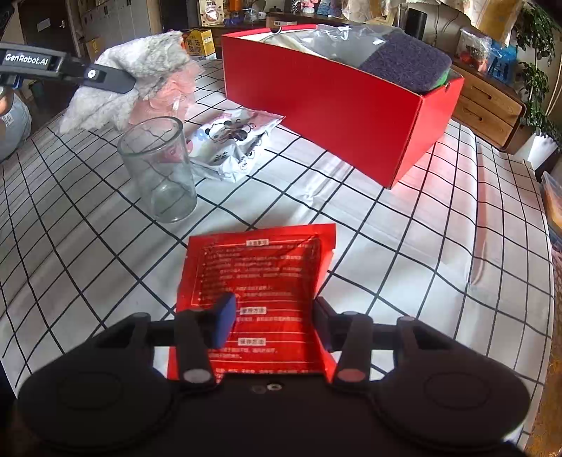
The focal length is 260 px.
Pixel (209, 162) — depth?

238 mm

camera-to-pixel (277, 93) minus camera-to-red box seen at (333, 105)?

45 mm

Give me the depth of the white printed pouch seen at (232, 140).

247 mm

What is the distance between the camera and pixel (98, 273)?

184 mm

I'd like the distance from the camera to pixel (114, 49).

128 mm

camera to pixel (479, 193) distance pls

251 mm

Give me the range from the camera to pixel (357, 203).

232 mm

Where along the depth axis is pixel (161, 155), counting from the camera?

161 mm

